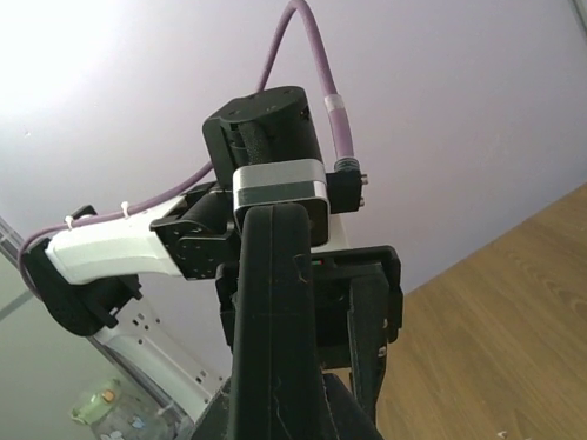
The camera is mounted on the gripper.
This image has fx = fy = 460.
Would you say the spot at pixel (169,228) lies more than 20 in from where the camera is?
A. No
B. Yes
A
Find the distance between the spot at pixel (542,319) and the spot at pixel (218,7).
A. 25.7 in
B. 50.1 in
A
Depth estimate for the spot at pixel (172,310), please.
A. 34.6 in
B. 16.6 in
A
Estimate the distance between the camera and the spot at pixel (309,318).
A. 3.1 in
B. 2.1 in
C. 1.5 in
A
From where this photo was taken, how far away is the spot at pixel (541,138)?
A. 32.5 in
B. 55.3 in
A
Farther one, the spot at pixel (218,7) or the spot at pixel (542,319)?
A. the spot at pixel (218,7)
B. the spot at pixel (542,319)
A
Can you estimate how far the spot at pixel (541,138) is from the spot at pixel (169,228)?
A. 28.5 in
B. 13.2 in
A
